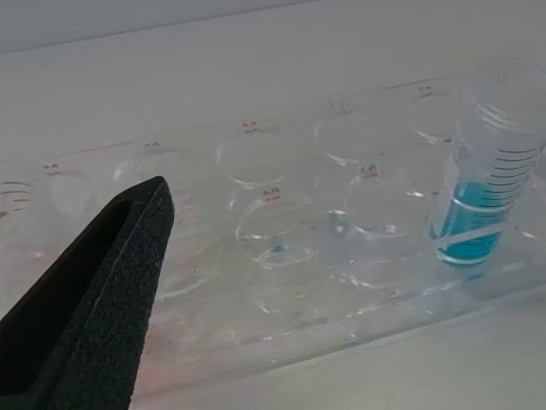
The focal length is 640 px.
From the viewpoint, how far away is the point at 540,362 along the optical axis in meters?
0.256

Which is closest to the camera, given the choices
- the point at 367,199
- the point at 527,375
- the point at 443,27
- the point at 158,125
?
the point at 527,375

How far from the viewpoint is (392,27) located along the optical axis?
0.414m

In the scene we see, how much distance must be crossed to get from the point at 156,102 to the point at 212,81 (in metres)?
0.035

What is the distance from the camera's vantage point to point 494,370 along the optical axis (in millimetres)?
257

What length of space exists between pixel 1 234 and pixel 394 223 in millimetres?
188

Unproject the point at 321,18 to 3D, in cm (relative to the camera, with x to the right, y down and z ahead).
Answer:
(3.3, -12.3, 42.5)

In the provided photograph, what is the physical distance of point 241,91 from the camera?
15.11 inches

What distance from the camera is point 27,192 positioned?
0.346 meters

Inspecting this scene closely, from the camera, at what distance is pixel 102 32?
0.424 m

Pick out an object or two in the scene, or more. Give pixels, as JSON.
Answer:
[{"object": "clear rack", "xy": [308, 300]}]

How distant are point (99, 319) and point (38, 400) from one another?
16mm

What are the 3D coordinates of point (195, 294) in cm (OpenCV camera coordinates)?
(-3.3, 3.9, 29.0)

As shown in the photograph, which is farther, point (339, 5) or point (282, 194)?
point (339, 5)

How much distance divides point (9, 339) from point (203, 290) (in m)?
0.209

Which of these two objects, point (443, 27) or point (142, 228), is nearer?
point (142, 228)

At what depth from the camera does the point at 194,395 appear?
266 millimetres

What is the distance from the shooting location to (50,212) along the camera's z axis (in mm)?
336
